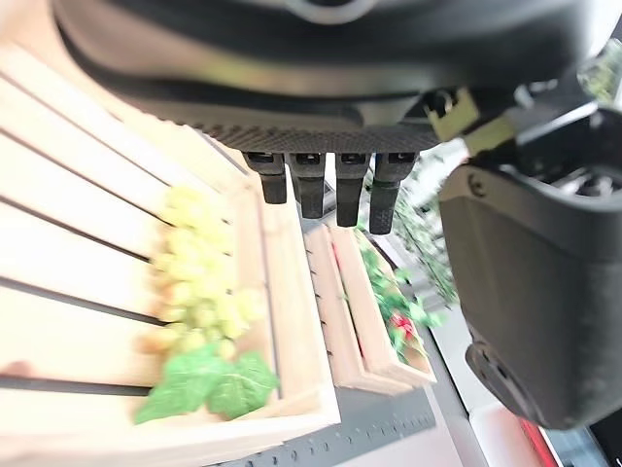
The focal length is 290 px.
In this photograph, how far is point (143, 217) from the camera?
0.349 metres

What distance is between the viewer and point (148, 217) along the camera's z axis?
354mm

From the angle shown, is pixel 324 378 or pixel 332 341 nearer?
pixel 324 378

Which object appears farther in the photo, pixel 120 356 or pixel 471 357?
pixel 120 356

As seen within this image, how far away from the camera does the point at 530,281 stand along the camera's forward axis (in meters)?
0.062

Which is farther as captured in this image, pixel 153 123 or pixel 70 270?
pixel 153 123

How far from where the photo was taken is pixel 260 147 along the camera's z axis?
79 millimetres

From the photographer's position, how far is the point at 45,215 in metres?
0.260

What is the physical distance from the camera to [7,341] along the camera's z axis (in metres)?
0.199

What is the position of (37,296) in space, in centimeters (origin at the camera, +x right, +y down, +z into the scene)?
(-22.4, 4.1, 22.8)

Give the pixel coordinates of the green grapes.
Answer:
(199,283)

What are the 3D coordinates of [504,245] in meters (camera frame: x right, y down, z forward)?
(0.039, 0.000, 0.064)

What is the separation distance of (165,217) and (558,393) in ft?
1.290

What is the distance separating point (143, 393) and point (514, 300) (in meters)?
0.307

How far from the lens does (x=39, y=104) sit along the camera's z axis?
304mm

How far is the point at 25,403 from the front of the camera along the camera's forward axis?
19.2cm

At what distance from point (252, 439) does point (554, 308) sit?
0.746 feet

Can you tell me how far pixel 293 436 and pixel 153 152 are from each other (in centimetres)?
39.3
